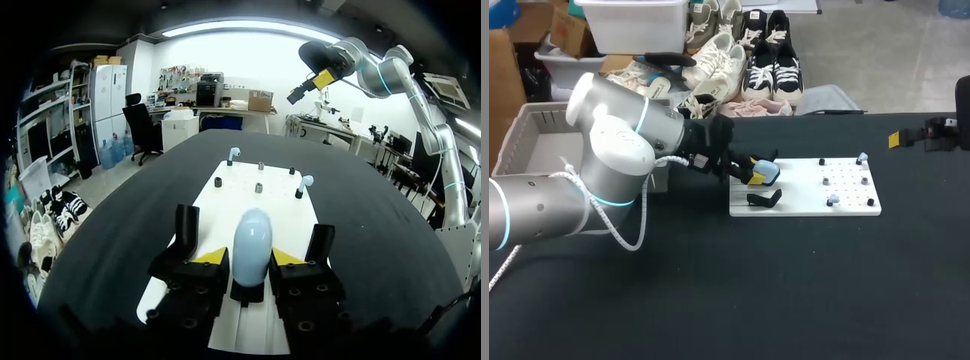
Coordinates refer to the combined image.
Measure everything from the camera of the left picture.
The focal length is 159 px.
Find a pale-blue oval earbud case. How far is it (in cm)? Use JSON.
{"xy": [252, 248], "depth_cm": 8.7}
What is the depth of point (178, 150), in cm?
38.4
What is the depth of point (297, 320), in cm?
4.5
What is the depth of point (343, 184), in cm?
31.3
